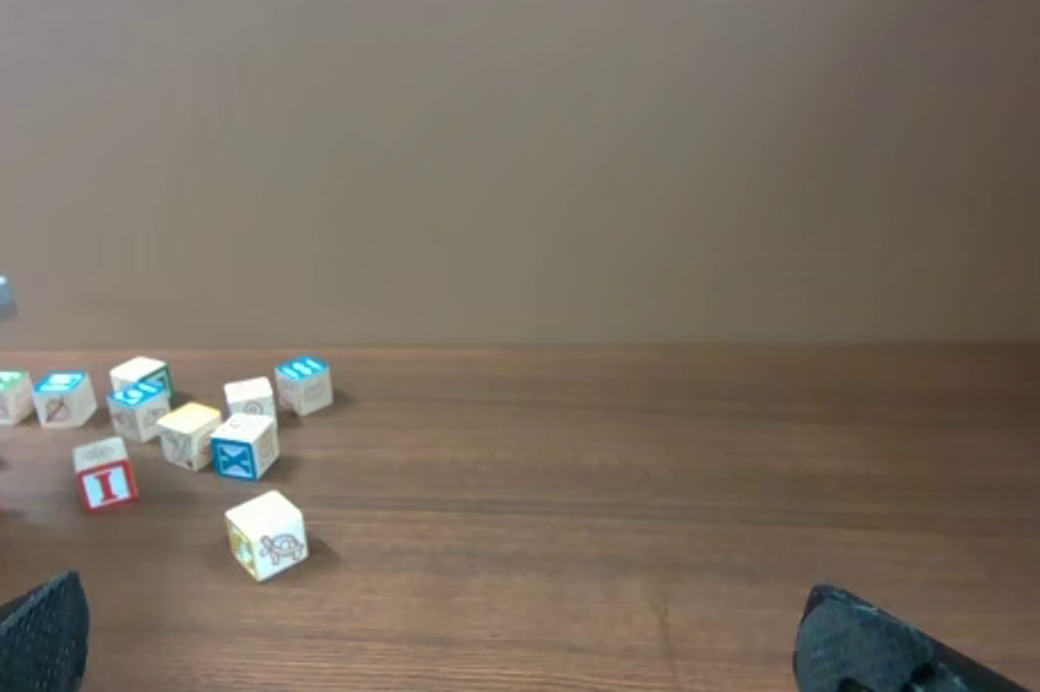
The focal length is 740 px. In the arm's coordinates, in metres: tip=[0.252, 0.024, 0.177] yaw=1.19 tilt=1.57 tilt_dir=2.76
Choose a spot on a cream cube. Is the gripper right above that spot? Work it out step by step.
Cream cube: pixel (189, 427)
Spot straight below the gripper: below the image
Offset right in the image ~ -0.167 m
Offset up in the image ~ 0.332 m
Image right, in the arm's axes = (cos(yaw), sin(yaw)) = (cos(1.19), sin(1.19)) = (0.372, 0.928)
Image up, in the arm's axes = (-sin(yaw), cos(yaw)) = (-0.928, 0.372)
Move = offset right * image right + offset up * image up = -0.167 * (0.372, 0.928) + 0.332 * (-0.928, 0.372) = (-0.370, -0.031) m
Target = tip + move = (0.252, 0.024) + (-0.370, -0.031) = (-0.118, -0.007) m
Length of the move = sqrt((-0.370)**2 + (-0.031)**2) = 0.371 m
Lined up (within 0.02 m)? 0.371 >= 0.02, so no
